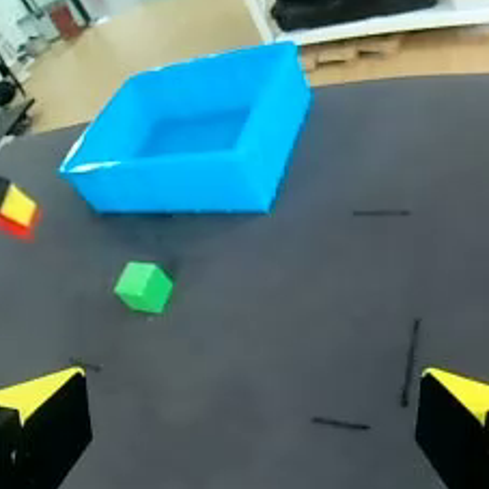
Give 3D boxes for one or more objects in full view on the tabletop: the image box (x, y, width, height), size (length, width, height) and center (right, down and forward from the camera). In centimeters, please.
green cube: [114, 263, 58, 52], [3.7, 3.5, 2.9], [-7.9, 3.9, 37.1] cm

